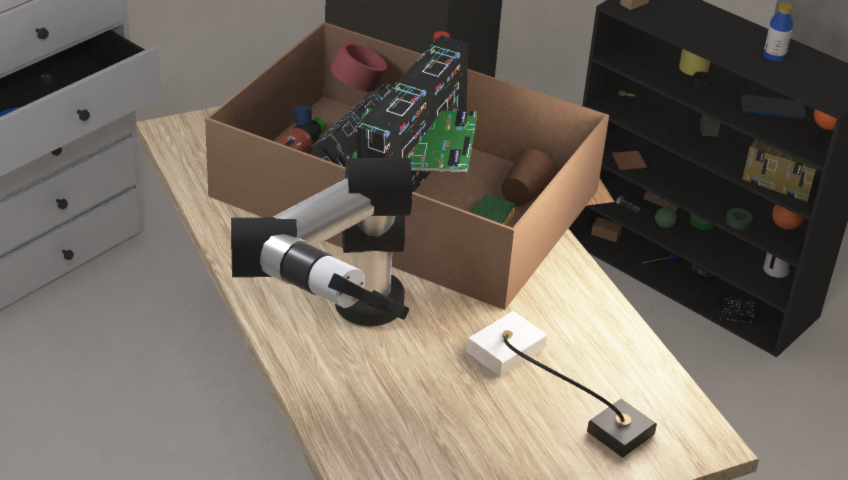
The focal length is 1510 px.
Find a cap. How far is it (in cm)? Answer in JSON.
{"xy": [303, 115], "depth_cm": 283.4}
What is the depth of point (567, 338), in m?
2.494
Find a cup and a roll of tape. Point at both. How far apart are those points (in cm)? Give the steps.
Cup: at (528, 177), depth: about 272.1 cm
Roll of tape: at (358, 66), depth: about 278.2 cm
Offset across the image: about 37.2 cm
Depth offset = 278.2 - 272.1 = 6.1 cm
Distance = sqrt(offset across the image^2 + depth offset^2) = sqrt(37.2^2 + 6.1^2) = 37.7 cm
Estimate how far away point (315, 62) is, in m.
2.941
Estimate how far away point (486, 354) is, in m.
2.413
